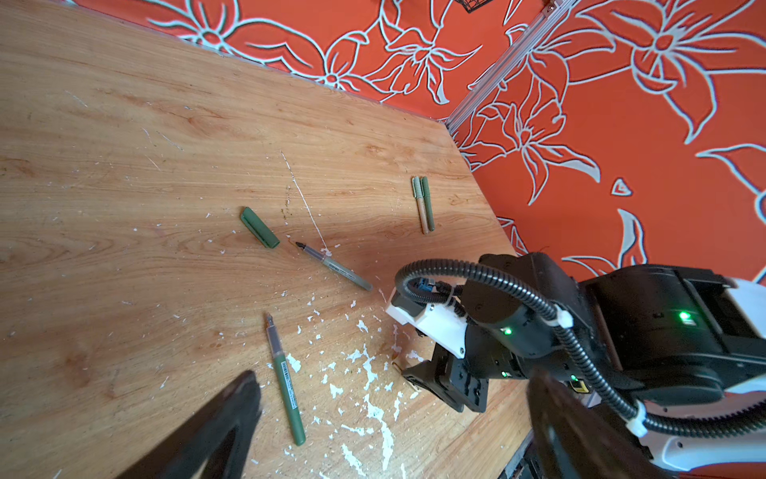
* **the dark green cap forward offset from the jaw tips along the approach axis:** 0.238 meters.
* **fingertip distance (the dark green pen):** 0.225 meters.
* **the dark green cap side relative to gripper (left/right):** Left.
